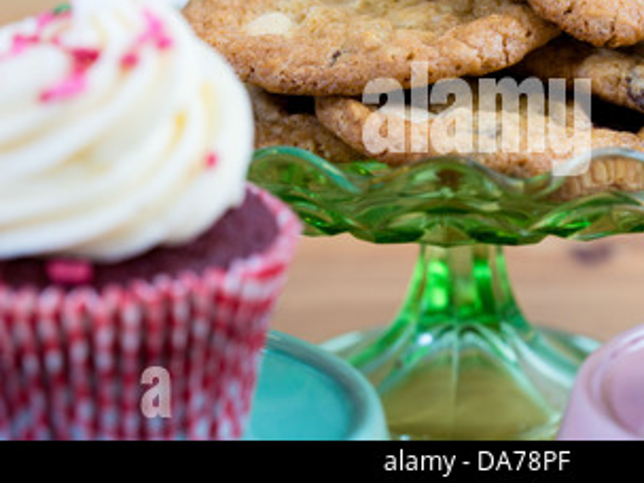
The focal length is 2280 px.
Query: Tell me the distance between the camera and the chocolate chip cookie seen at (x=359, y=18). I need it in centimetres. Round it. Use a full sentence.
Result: Relative to the camera, the chocolate chip cookie seen at (x=359, y=18) sits at a depth of 49 cm.
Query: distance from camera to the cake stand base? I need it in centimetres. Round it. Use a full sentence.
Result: The camera sees the cake stand base at a depth of 55 cm.
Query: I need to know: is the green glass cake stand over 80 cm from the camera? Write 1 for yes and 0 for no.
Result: 0
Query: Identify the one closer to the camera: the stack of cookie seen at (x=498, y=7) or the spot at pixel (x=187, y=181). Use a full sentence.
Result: Between the stack of cookie seen at (x=498, y=7) and the spot at pixel (x=187, y=181), the lens is nearest to the spot at pixel (x=187, y=181).
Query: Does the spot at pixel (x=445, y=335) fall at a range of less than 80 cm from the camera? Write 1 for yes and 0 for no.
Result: 1
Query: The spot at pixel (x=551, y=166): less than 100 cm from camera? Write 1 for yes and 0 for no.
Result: 1
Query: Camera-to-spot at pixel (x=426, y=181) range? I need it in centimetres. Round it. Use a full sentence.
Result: The camera sees the spot at pixel (x=426, y=181) at a depth of 45 cm.
